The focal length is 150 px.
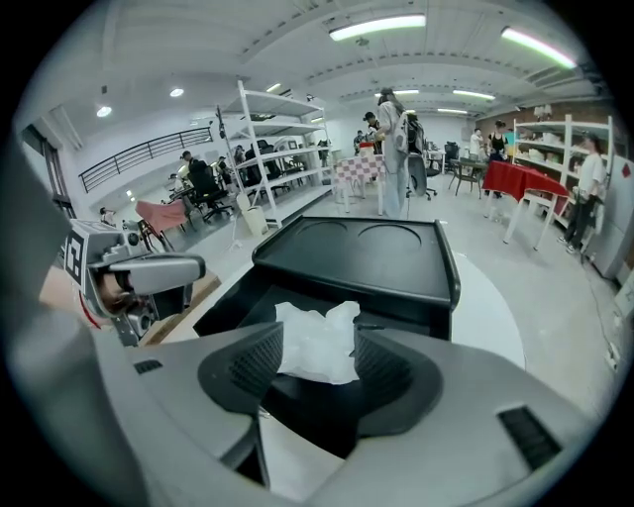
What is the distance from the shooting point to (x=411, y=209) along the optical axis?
206.7 centimetres

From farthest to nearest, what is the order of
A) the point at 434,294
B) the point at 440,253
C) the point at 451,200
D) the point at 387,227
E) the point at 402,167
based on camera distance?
the point at 451,200
the point at 402,167
the point at 387,227
the point at 440,253
the point at 434,294

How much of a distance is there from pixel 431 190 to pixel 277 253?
3379 mm

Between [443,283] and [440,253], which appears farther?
[440,253]

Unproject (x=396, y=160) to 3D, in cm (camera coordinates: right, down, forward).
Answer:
(91.6, -98.7, 141.9)

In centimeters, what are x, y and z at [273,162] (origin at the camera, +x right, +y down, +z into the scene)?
(-84.5, -174.9, 274.9)

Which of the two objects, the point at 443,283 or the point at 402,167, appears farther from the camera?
the point at 402,167

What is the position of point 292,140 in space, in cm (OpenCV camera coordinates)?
(-37.7, -181.2, 216.1)

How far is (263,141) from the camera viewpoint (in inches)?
92.77

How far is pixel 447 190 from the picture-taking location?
2534 mm

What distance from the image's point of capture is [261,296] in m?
0.223

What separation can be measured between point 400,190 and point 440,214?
2.706 feet

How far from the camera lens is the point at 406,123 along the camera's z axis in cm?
113.5

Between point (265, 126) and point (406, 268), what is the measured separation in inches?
94.86

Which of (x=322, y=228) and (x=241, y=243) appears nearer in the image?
(x=322, y=228)

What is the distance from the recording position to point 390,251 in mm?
172

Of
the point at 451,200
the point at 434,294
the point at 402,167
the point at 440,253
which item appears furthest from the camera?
the point at 451,200

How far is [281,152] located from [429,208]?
95.59 inches

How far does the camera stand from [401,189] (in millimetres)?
1628

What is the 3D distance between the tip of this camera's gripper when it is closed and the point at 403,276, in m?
0.104

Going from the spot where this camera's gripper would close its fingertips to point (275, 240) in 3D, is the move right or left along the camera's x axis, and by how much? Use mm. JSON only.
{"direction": "left", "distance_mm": 59}

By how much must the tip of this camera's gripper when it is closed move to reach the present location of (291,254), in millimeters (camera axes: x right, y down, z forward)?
(-26, -44, 99)

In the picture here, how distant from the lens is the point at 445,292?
0.108 meters

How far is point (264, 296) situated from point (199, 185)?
11.016 feet

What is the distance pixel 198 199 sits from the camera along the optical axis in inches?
95.06
